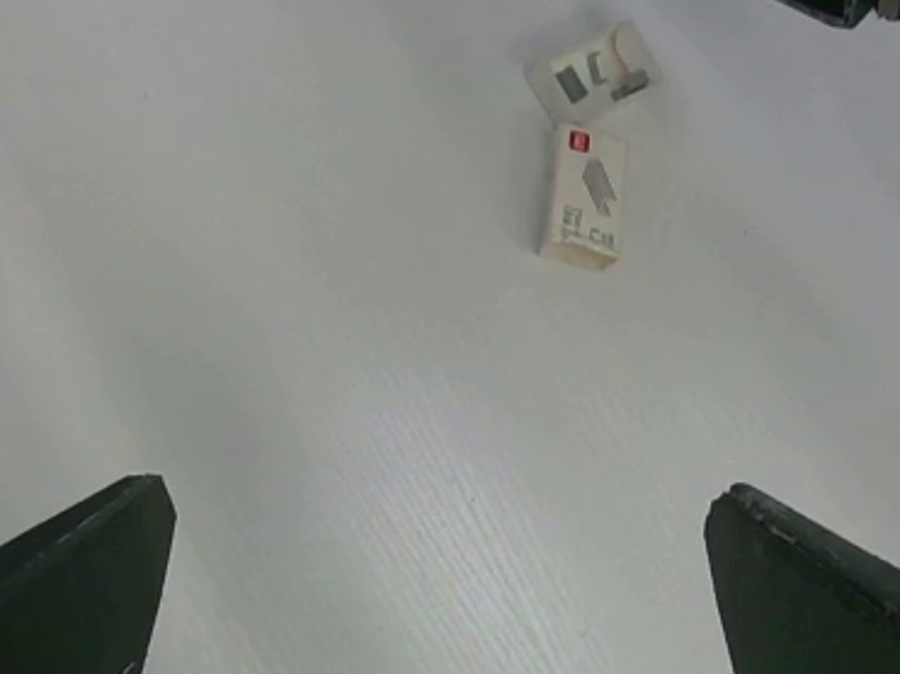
What's the real length of the small white staple box, longest dimension?
A. 1.5 inches
B. 3.3 inches
C. 2.2 inches
Answer: C. 2.2 inches
